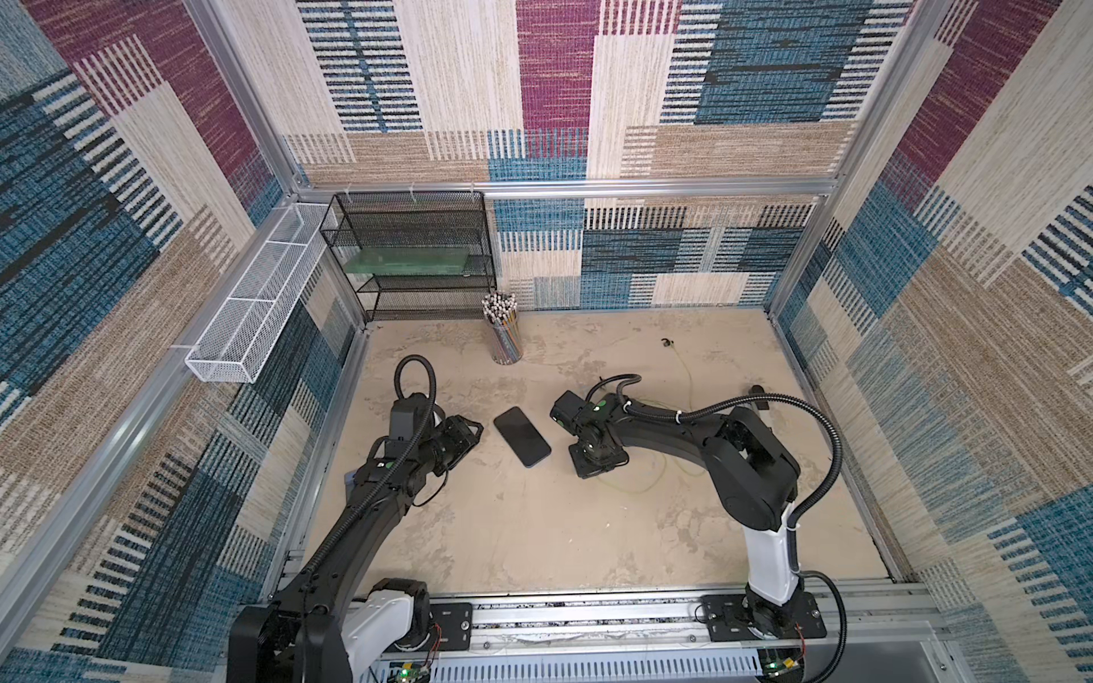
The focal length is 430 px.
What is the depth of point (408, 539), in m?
0.849
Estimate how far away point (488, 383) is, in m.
1.082
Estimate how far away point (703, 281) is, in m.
1.206
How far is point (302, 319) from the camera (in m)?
0.995
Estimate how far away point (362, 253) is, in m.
1.049
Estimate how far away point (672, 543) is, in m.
0.842
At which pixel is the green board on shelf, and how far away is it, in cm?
(377, 261), 99.6 cm
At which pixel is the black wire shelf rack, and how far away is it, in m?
(405, 254), 1.075 m
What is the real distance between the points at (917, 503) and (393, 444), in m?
0.932
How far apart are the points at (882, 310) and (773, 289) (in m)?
0.374
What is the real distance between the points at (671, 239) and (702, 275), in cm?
16.6
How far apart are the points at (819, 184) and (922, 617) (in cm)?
87.2
